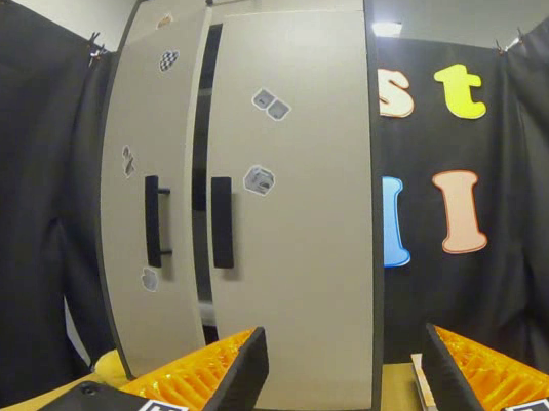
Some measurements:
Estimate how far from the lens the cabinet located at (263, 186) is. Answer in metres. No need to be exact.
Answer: The cabinet located at (263, 186) sits about 0.48 m away.
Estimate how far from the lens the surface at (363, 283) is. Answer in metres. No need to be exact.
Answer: The surface at (363, 283) sits about 0.46 m away.
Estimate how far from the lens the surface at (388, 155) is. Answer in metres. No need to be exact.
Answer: The surface at (388, 155) sits about 1.00 m away.
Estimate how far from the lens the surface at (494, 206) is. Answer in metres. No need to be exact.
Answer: The surface at (494, 206) sits about 0.97 m away.
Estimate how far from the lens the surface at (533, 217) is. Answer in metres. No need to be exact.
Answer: The surface at (533, 217) sits about 0.87 m away.
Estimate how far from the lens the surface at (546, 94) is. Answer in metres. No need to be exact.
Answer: The surface at (546, 94) sits about 0.78 m away.
